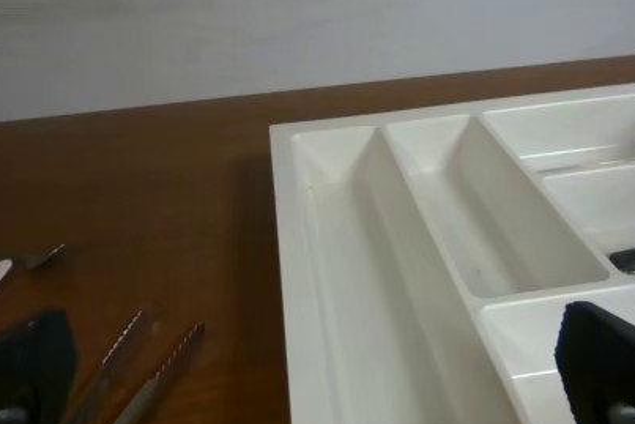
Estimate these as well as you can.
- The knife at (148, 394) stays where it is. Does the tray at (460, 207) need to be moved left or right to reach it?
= left
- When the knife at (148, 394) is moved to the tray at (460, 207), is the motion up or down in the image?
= up
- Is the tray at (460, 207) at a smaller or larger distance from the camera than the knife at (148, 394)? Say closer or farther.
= farther
